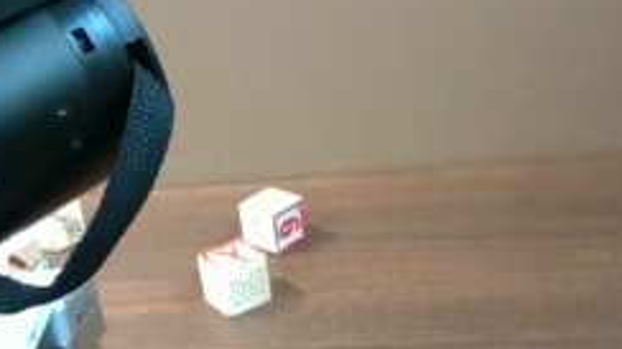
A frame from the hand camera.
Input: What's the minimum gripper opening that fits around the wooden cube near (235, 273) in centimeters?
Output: 4.0 centimeters.
